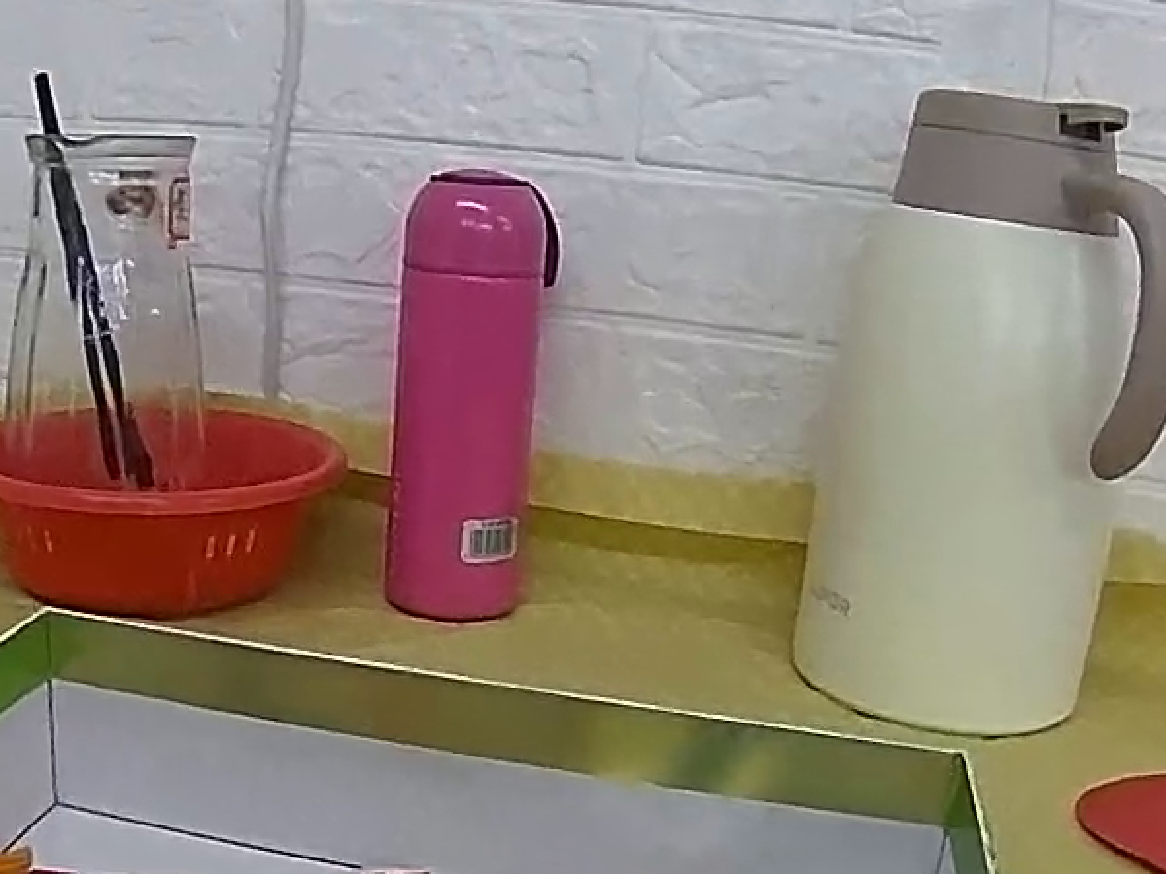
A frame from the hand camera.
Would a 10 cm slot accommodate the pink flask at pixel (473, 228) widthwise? yes
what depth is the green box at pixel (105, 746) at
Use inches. 17.5 in
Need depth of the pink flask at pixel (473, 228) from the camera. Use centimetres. 62.5 cm
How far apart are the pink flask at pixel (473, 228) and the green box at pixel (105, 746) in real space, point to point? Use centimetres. 29.4 cm
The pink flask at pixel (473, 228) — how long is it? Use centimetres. 20.3 cm
